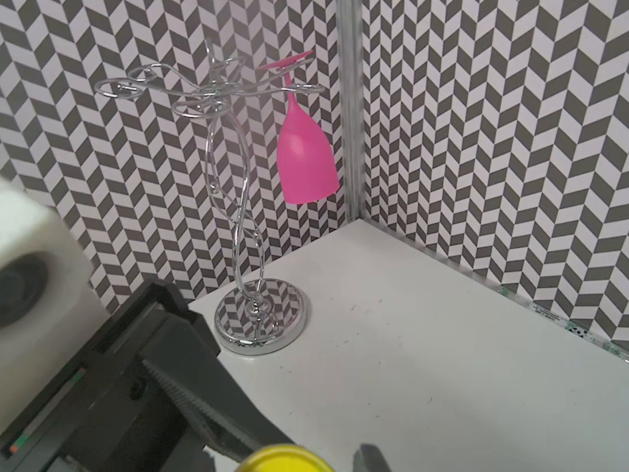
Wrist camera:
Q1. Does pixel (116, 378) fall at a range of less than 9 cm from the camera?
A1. no

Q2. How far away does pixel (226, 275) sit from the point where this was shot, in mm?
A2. That's 736 mm.

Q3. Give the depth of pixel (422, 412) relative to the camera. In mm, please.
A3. Roughly 474 mm from the viewpoint.

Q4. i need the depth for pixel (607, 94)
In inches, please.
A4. 17.6 in or so.

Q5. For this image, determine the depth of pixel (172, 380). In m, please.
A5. Pixel (172, 380) sits about 0.127 m away.

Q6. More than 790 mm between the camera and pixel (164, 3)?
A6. no

